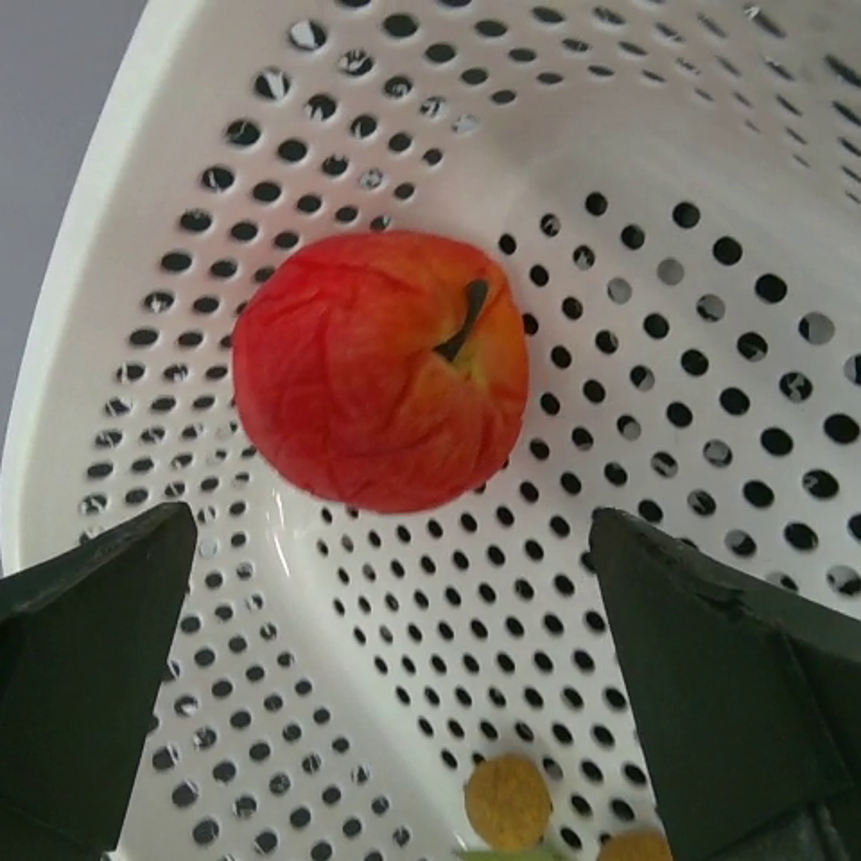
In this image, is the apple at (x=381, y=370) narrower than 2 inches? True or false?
False
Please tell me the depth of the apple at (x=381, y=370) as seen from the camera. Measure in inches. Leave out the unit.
5.2
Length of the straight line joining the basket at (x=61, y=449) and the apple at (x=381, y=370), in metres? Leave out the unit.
0.100
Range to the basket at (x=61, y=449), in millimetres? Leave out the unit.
182
